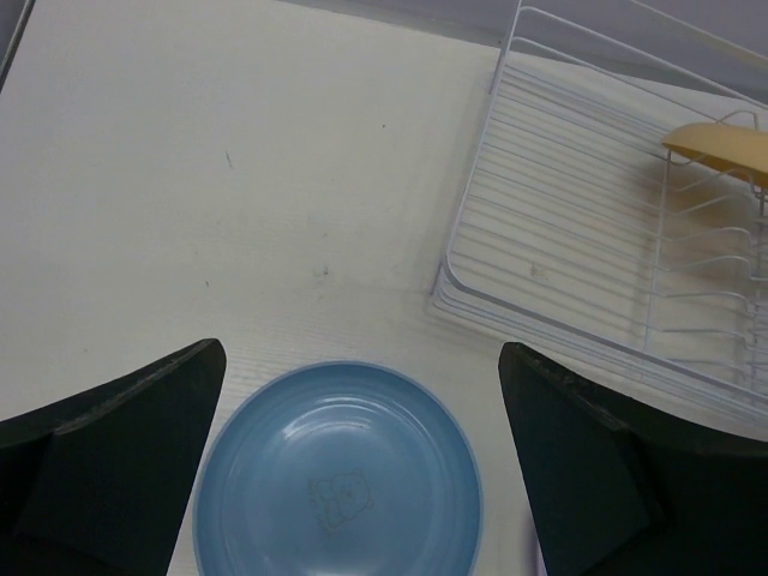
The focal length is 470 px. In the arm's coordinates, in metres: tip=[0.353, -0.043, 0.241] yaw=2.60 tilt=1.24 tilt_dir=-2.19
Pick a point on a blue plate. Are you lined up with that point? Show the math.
Blue plate: pixel (342, 471)
Going straight down, the gripper lands at: (314, 415)
Gap right in the picture ~ 0.022 m
Gap up in the picture ~ -0.039 m
Picture right, in the arm's axes = (cos(yaw), sin(yaw)) = (cos(2.60), sin(2.60)) = (-0.857, 0.516)
Picture up, in the arm's axes = (-sin(yaw), cos(yaw)) = (-0.516, -0.857)
Move = gap right * picture right + gap up * picture up = 0.022 * (-0.857, 0.516) + (-0.039) * (-0.516, -0.857) = (0.001, 0.045) m
Goal = tip + move = (0.353, -0.043) + (0.001, 0.045) = (0.354, 0.002) m
Length of the move = sqrt(0.001**2 + 0.045**2) = 0.045 m
Lined up (within 0.02 m)? 0.045 >= 0.02, so no
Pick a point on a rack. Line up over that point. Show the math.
Rack: pixel (601, 249)
Going straight down, the gripper lands at: (314, 415)
Gap right in the picture ~ 0.266 m
Gap up in the picture ~ 0.160 m
Picture right, in the arm's axes = (cos(yaw), sin(yaw)) = (cos(2.60), sin(2.60)) = (-0.857, 0.516)
Picture up, in the arm's axes = (-sin(yaw), cos(yaw)) = (-0.516, -0.857)
Move = gap right * picture right + gap up * picture up = 0.266 * (-0.857, 0.516) + 0.160 * (-0.516, -0.857) = (-0.311, 0.000) m
Goal = tip + move = (0.353, -0.043) + (-0.311, 0.000) = (0.042, -0.043) m
Length of the move = sqrt((-0.311)**2 + 0.000**2) = 0.311 m
Lined up before moving (within 0.02 m)? 0.311 >= 0.02, so no
